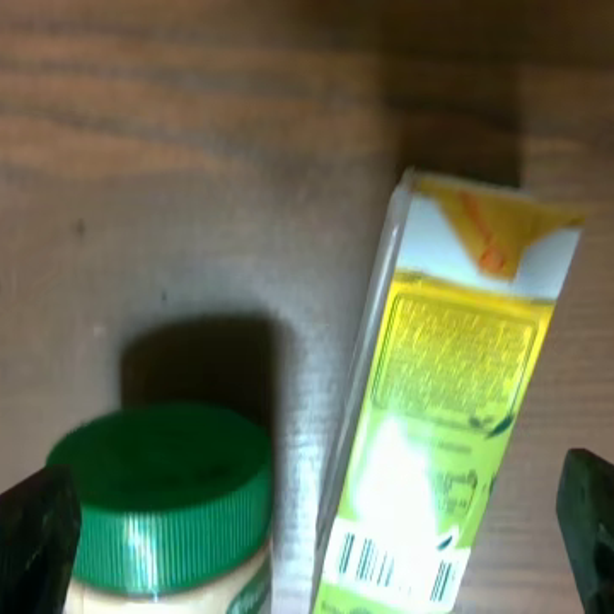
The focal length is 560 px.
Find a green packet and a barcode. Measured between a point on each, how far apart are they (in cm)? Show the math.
Green packet: pixel (476, 246), depth ≈ 12.4 cm
Barcode: pixel (405, 577), depth ≈ 14.3 cm
Offset across the image ≈ 8.5 cm
Depth offset = 14.3 − 12.4 = 1.9 cm
Straight-line distance = √(offset across the image² + depth offset²) = √(8.5² + 1.9²) = 8.7 cm
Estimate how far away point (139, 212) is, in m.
0.183
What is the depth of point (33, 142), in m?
0.179
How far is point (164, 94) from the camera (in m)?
0.173
